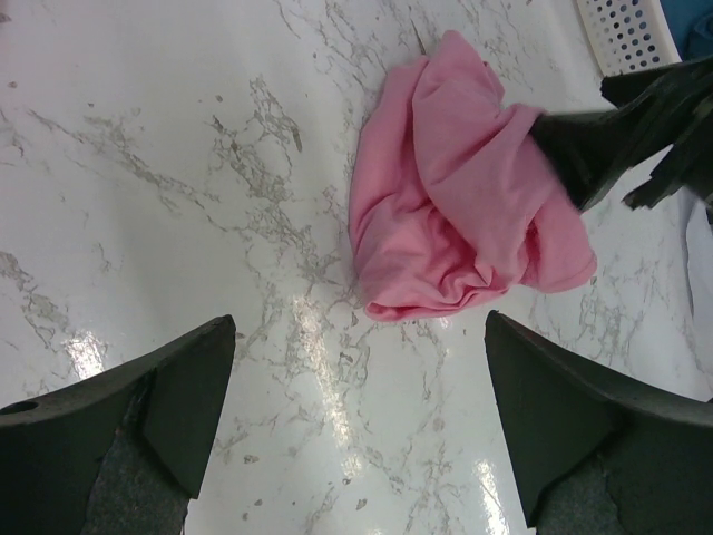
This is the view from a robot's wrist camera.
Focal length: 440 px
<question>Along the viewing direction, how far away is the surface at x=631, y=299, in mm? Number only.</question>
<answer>512</answer>
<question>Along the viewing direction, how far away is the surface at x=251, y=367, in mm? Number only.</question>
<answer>315</answer>
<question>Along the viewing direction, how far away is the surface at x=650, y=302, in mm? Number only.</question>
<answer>530</answer>
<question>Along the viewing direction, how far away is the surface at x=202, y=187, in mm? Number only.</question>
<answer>301</answer>
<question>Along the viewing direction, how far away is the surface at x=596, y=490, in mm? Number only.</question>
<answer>78</answer>
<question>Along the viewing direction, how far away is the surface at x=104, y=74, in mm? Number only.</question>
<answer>275</answer>
